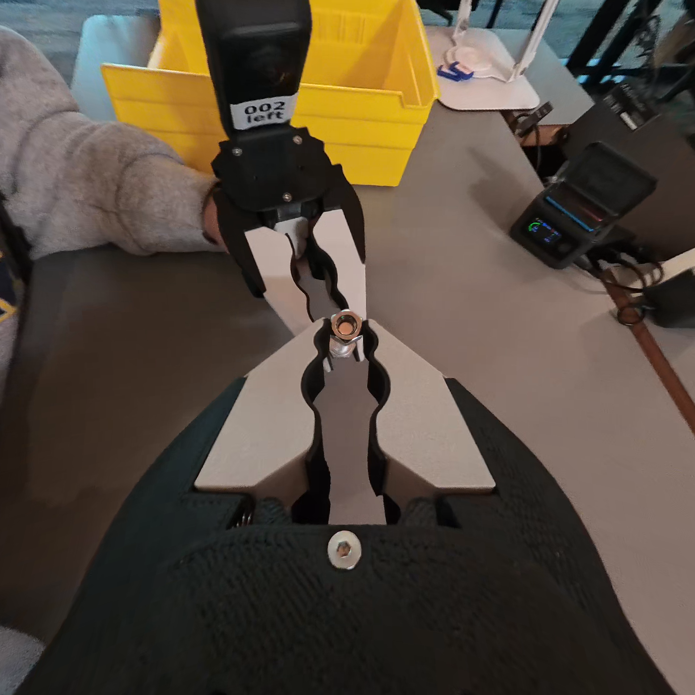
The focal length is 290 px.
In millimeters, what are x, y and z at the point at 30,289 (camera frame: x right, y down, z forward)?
(-289, -53, 267)

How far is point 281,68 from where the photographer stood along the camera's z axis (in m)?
0.138

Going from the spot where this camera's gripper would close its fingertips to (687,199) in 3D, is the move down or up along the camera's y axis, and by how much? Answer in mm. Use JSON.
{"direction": "up", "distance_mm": 158}

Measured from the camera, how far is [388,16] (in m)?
0.352

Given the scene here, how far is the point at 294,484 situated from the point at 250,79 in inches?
7.07

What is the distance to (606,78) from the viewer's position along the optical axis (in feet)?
5.767

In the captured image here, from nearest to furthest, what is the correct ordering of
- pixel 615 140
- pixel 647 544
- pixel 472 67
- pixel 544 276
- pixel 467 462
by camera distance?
pixel 467 462 → pixel 647 544 → pixel 544 276 → pixel 615 140 → pixel 472 67

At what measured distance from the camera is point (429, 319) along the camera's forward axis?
29.5 cm

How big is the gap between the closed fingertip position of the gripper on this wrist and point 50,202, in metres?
0.282

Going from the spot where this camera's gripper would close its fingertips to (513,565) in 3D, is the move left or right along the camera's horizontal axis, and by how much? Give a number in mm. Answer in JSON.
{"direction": "right", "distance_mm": 28}

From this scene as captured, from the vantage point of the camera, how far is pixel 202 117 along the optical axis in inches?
10.54

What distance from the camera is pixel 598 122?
417 mm

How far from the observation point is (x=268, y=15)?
0.115m

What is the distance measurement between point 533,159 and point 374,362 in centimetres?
54.8

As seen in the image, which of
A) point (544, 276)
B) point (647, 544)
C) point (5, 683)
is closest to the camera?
point (5, 683)

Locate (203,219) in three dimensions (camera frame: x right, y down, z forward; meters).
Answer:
(-0.126, -0.111, 0.254)

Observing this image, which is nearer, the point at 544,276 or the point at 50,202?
the point at 50,202

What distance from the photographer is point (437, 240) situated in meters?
0.334

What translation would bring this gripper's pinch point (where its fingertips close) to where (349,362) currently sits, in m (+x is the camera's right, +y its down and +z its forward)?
(0.002, 0.027, 0.116)

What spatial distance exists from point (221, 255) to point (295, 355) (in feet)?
0.796

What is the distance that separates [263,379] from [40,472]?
24.5 centimetres

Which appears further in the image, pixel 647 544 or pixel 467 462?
pixel 647 544

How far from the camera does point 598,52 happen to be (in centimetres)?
185.2

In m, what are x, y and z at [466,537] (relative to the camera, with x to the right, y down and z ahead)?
(0.021, 0.034, 0.052)

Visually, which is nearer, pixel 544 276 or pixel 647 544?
pixel 647 544

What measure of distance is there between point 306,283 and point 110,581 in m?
0.270

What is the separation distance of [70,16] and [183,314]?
8.492 ft
